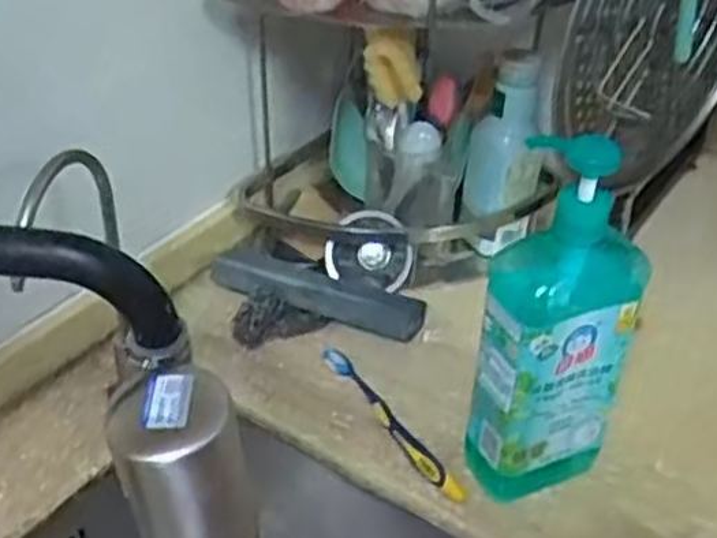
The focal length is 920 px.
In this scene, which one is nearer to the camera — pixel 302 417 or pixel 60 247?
pixel 60 247

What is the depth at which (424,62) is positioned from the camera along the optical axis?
2.758 ft

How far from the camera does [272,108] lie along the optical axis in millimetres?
904

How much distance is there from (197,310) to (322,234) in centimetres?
14.0

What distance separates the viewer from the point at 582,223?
1.880 ft

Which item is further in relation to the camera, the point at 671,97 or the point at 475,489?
the point at 671,97

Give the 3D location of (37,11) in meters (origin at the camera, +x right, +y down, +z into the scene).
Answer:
(-0.307, -0.246, 0.876)

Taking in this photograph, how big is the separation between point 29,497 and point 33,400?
0.364ft

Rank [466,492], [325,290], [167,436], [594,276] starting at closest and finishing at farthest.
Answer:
1. [167,436]
2. [594,276]
3. [466,492]
4. [325,290]

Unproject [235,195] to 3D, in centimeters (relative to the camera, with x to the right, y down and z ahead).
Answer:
(-12.0, -7.2, 89.9)

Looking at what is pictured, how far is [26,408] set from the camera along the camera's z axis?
2.499 feet

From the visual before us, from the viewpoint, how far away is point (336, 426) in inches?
29.43

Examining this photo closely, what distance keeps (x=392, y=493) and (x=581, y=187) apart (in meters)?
0.286

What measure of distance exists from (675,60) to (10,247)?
561 mm

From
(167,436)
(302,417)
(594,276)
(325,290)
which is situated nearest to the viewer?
(167,436)

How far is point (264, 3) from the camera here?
0.740m

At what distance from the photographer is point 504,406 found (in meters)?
0.626

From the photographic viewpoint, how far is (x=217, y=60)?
86.9 cm

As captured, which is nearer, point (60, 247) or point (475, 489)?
point (60, 247)

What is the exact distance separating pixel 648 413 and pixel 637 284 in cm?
19.6

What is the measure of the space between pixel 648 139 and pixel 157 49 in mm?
462

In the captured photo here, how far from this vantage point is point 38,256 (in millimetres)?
414

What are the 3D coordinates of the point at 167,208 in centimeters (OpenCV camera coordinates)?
(-21.0, -6.7, 100.7)
